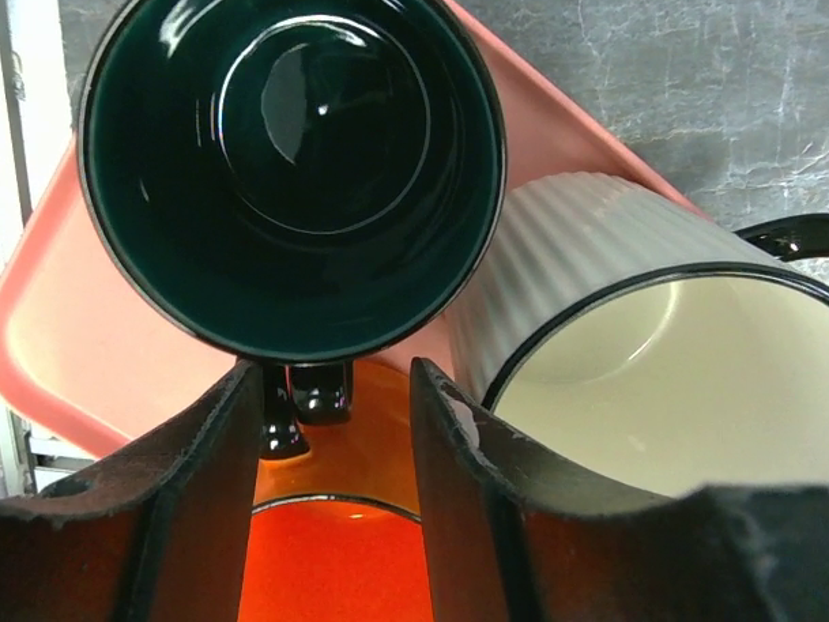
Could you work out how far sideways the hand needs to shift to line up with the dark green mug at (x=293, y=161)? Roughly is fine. 1 centimeter left, more or less.
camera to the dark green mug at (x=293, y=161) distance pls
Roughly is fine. It's about 16 centimeters away.
